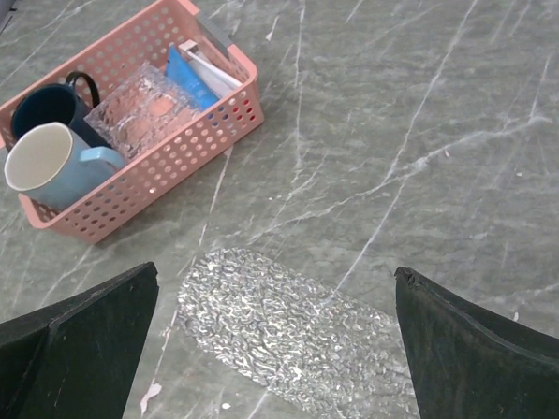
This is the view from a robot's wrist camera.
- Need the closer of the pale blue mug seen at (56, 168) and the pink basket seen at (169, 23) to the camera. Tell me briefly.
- The pale blue mug is nearer.
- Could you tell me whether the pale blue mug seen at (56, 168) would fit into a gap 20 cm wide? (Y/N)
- Y
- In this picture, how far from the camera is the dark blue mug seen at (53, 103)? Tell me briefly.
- It's 51.0 cm away.
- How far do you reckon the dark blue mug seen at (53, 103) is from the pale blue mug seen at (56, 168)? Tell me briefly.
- Best guess: 14.9 cm.
